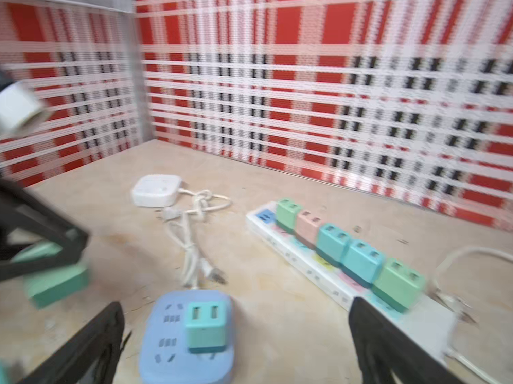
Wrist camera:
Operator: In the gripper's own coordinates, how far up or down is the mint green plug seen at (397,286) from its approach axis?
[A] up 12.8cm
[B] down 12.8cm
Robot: [B] down 12.8cm
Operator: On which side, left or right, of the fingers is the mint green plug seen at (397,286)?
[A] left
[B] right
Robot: [B] right
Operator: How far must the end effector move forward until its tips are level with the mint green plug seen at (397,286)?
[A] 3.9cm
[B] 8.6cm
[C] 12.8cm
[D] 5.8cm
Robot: [C] 12.8cm
